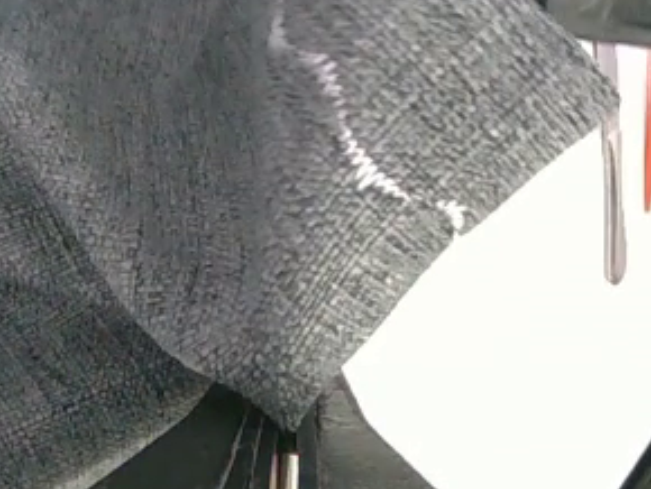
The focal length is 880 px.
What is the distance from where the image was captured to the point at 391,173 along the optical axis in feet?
0.383

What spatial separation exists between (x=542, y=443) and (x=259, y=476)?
422 mm

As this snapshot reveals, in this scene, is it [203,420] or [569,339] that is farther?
[569,339]

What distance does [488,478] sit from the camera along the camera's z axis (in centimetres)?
44.9

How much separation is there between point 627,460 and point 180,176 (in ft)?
1.831

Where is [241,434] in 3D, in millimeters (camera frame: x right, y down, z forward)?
(-10, 22, 102)

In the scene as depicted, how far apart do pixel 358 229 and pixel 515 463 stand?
0.383 metres

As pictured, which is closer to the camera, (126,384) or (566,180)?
(126,384)

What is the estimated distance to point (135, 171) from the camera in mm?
144

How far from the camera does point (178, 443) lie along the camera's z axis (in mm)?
99

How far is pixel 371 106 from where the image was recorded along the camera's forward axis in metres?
0.117

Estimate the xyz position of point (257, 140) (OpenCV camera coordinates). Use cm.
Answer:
(-1.0, -1.4, 12.2)

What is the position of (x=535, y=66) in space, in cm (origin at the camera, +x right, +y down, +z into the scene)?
(2.7, -2.3, 11.5)

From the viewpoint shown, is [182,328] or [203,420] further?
[182,328]

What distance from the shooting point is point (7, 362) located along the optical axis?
0.510 ft

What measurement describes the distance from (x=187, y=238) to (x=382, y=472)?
2.12 inches

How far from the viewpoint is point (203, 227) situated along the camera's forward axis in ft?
0.426

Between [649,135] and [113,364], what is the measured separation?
384 mm

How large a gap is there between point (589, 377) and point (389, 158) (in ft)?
1.399

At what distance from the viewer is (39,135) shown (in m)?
0.151

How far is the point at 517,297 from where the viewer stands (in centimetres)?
40.9

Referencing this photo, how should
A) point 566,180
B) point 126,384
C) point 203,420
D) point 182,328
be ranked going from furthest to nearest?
point 566,180, point 126,384, point 182,328, point 203,420

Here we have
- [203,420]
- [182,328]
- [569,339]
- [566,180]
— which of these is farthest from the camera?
[569,339]
